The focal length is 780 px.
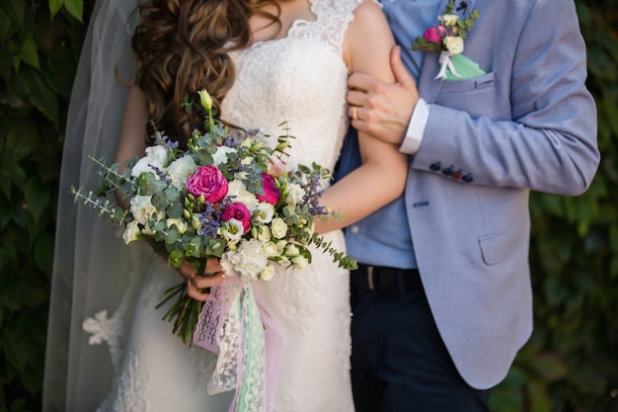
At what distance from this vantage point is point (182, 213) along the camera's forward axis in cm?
195

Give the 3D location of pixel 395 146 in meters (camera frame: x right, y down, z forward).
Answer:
(0.27, -0.18, 2.44)

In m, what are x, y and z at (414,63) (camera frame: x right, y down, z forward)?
(0.33, -0.45, 2.49)

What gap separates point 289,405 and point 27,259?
3.97 ft

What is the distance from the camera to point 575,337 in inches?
157

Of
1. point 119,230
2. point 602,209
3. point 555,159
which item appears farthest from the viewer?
point 602,209

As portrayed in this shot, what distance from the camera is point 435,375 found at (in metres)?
2.46

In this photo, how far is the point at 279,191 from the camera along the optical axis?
2039 mm

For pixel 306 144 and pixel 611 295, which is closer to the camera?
pixel 306 144

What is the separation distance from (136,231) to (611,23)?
275 centimetres

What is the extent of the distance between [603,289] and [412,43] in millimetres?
2159

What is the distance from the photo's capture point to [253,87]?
2430 millimetres

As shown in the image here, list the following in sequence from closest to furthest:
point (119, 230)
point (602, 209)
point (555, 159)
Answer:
point (555, 159), point (119, 230), point (602, 209)

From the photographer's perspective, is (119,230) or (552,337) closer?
(119,230)

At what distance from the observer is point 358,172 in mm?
2422

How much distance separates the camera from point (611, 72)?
3.67 meters

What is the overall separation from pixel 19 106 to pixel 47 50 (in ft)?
0.73

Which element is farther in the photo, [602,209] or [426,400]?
[602,209]

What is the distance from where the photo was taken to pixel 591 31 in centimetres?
365

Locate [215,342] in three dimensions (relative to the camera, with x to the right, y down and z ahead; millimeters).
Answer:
(-264, 385, 2219)

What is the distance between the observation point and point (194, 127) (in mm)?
2486

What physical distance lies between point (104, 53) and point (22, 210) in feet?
2.17

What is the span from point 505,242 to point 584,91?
0.52 m
